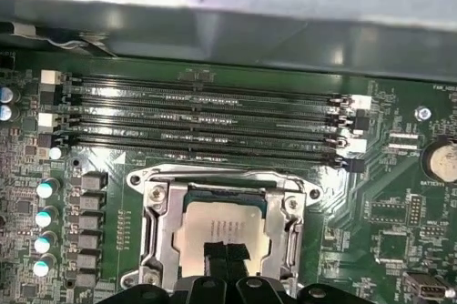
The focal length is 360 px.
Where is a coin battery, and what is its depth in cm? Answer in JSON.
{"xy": [445, 161], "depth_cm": 18.5}
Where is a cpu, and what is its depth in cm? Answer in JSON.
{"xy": [211, 226], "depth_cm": 18.5}
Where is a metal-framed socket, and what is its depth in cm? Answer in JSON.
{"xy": [151, 216], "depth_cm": 18.8}
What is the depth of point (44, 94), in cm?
17.1
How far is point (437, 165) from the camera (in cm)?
18.5
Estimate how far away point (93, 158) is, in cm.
19.1
